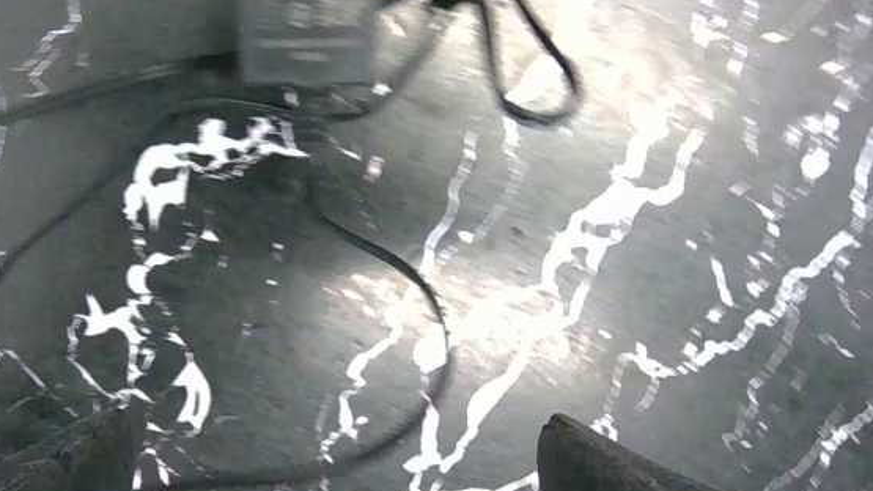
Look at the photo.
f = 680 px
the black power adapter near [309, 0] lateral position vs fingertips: Left: 6 millimetres
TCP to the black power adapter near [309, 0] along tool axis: 76 millimetres
